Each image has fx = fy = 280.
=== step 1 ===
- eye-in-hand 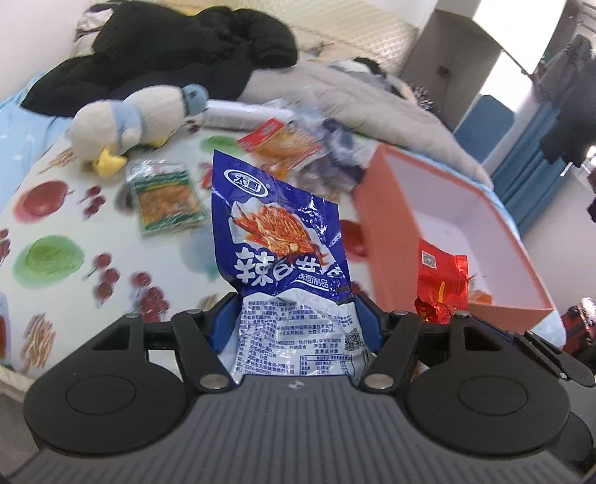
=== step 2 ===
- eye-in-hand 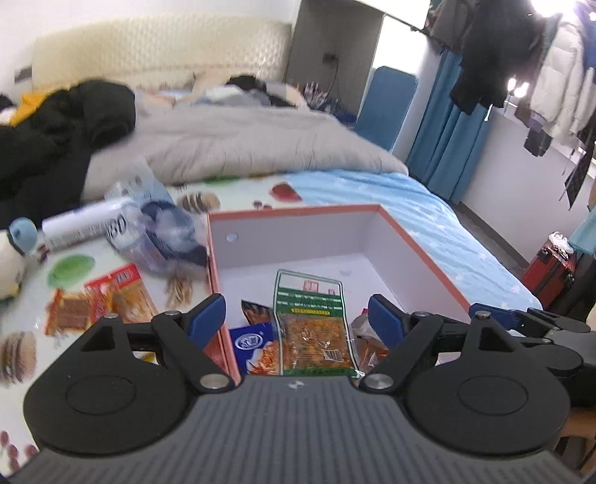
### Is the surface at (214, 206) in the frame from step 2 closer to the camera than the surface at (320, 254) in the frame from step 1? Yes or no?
no

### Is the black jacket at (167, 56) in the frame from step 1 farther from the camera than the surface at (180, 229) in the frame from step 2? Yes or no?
yes

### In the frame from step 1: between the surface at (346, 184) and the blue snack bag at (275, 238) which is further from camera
the surface at (346, 184)

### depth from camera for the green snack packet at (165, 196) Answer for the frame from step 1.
36.5 centimetres

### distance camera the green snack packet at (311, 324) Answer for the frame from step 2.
32.0 centimetres

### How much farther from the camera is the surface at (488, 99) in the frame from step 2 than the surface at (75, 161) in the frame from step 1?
68.2 centimetres

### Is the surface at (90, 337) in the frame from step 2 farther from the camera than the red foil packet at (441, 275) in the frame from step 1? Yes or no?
no

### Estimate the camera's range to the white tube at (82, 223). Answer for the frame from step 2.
40.4 centimetres

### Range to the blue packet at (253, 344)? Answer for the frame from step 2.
27.9 centimetres

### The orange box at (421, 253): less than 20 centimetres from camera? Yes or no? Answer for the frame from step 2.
no

